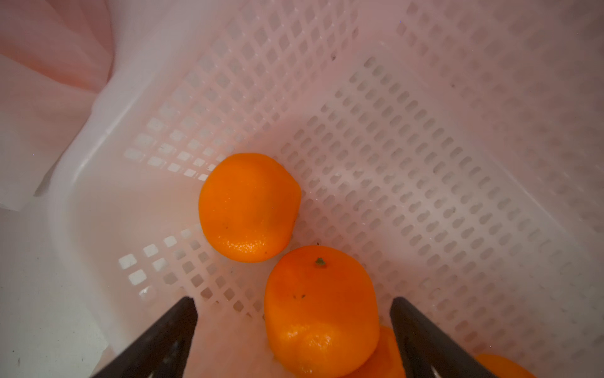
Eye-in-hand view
camera-to-bright orange at pixel [320, 311] distance ... 0.116 m
axial distance tip to the white basket at pixel [425, 163] ... 0.099 m
offset from gripper axis to the white basket at pixel [425, 163] ... right by 0.106 m; up by 0.029 m
left or right from the jaws to the bright orange at pixel [320, 311] ... right
the bright orange at pixel [320, 311] vertical displacement from TCP boresight, wrist camera ... down by 0.020 m
